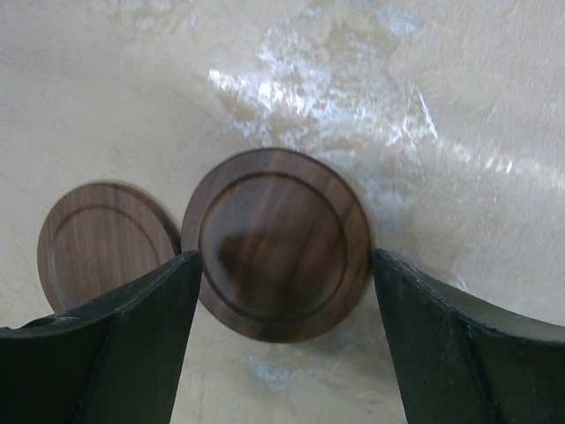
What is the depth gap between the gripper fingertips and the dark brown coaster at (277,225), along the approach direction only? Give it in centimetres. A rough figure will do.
around 1 centimetre

